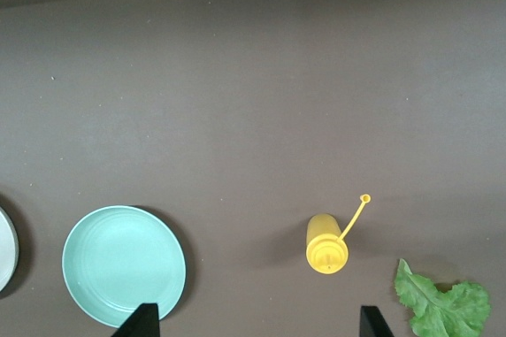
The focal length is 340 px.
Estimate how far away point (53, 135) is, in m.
0.540
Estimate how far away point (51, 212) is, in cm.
55.4
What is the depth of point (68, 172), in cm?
54.5
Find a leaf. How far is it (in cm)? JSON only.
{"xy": [448, 319], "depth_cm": 52.4}
